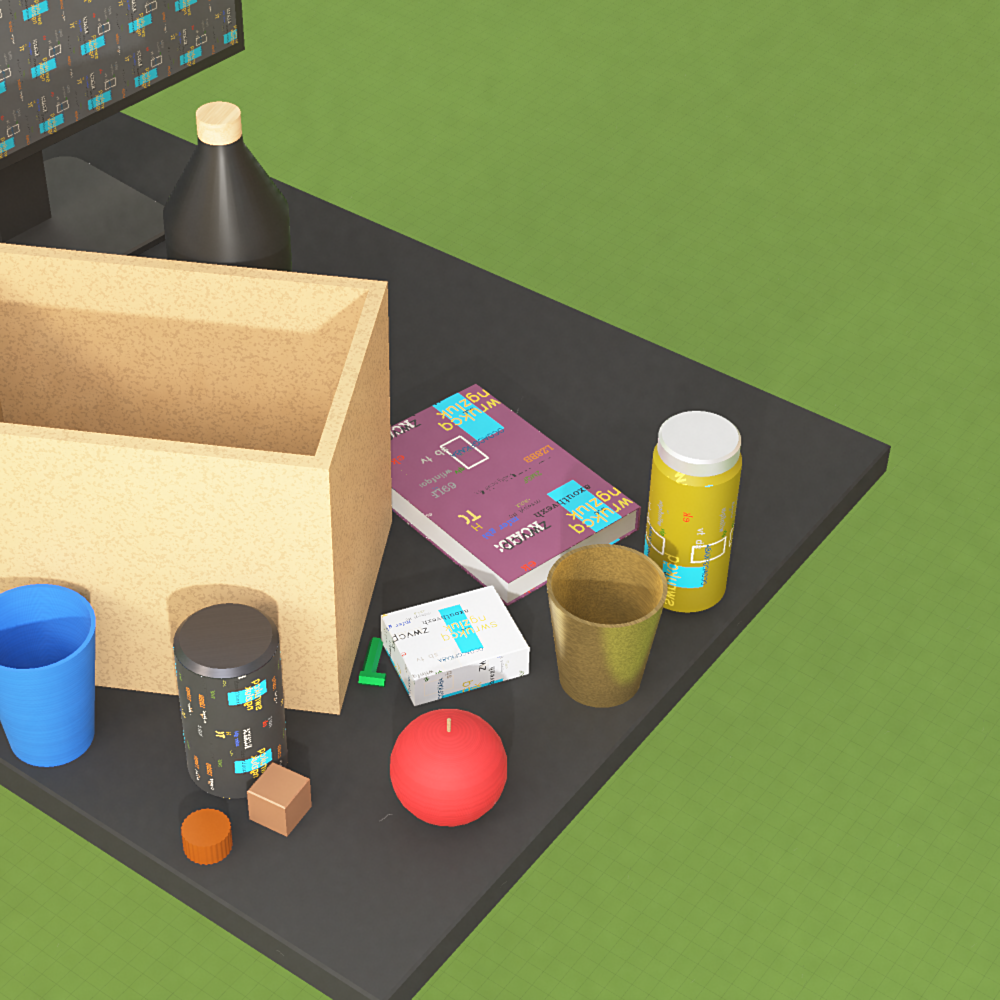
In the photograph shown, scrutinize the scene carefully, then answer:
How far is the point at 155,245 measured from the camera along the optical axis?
181.0cm

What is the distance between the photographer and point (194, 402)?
58.27 inches

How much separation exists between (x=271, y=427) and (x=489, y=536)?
0.18 meters

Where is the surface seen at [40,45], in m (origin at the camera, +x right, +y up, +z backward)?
(-0.384, 0.379, -1.707)

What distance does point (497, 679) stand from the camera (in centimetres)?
141.8

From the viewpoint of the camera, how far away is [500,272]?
3.06 meters

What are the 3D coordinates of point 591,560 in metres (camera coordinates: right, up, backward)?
(0.063, -0.041, -1.400)

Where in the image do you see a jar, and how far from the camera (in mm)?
(693, 507), 1402 mm

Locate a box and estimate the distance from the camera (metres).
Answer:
(454,645), 1.409 metres

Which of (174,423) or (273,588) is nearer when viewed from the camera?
(273,588)

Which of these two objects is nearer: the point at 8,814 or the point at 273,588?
the point at 273,588

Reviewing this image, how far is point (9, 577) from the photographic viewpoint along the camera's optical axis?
53.23 inches

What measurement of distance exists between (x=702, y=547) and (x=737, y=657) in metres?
1.07

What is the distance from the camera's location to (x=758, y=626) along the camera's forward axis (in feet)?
8.24

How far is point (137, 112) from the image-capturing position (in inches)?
133.32

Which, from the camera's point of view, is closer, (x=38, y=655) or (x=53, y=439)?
(x=53, y=439)

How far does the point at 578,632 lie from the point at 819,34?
2514 millimetres

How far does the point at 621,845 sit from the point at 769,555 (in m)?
0.81

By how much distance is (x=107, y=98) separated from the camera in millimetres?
1794
